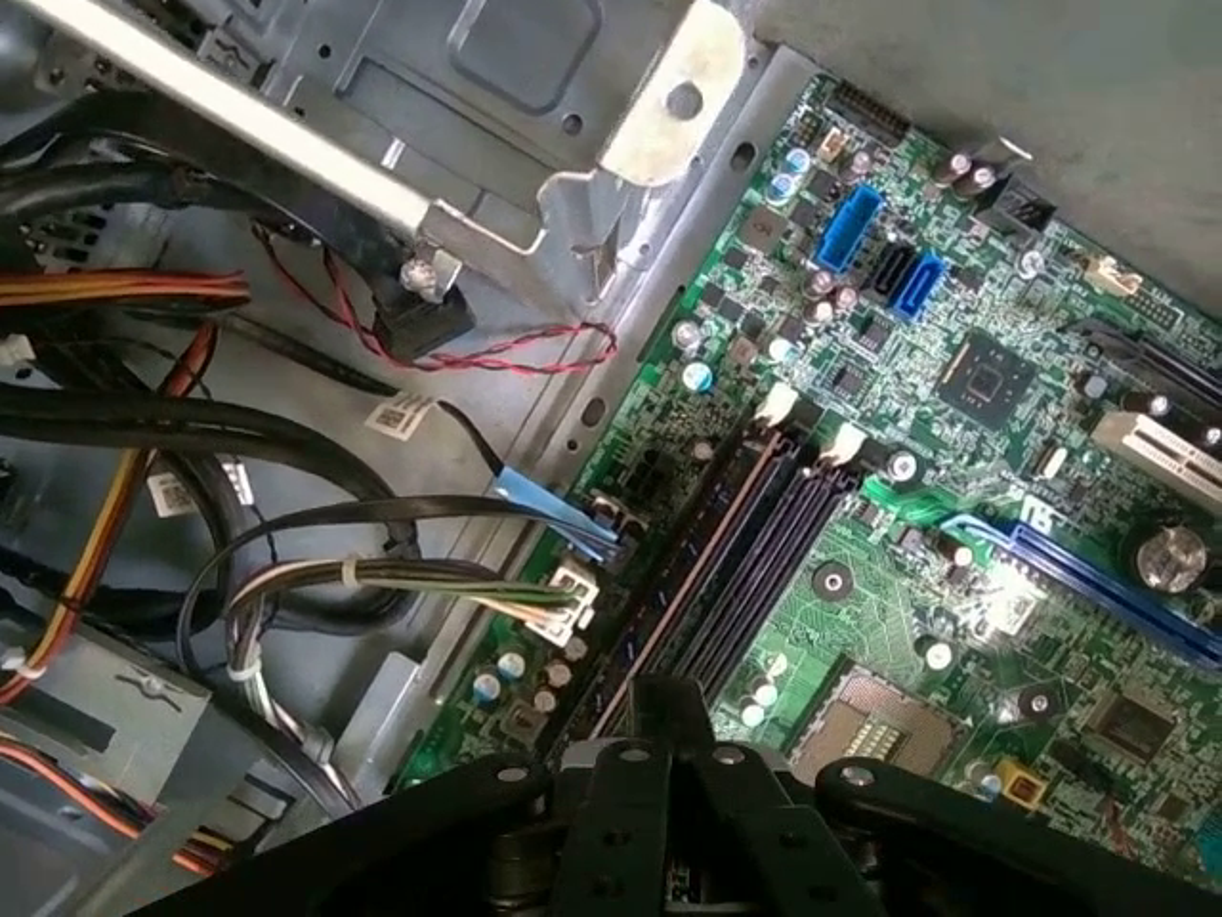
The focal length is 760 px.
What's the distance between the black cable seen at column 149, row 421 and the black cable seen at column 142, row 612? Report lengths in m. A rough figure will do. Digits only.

0.07

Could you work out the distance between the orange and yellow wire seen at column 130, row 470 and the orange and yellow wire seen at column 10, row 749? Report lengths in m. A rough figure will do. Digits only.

0.10

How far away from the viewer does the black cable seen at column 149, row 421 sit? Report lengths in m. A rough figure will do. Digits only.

0.16

